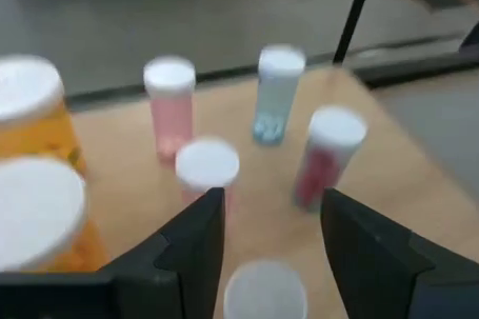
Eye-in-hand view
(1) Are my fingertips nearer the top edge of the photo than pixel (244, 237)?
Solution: Yes.
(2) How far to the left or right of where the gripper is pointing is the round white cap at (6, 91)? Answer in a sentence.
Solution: The TCP must translate sideways to align with the round white cap at (6, 91), by 11.6cm left.
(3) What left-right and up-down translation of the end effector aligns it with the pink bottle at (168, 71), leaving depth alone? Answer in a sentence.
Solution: The alignment correction needed for the pink bottle at (168, 71) in the gripper frame is 4.9cm left and 3.0cm up.
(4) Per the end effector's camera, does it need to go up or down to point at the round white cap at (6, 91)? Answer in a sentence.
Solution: In the gripper's camera frame, the direction toward the round white cap at (6, 91) is up.
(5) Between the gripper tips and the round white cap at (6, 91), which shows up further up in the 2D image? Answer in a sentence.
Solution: In the 2D image, the round white cap at (6, 91) appears further up.
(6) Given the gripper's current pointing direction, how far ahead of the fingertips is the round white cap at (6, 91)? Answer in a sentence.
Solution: The remaining forward travel before the fingers are even with the round white cap at (6, 91) is 5.3cm.
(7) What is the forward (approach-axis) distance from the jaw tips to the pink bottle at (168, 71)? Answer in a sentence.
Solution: Measured along the approach axis, the fingertips are short of the pink bottle at (168, 71) by 8.3cm.
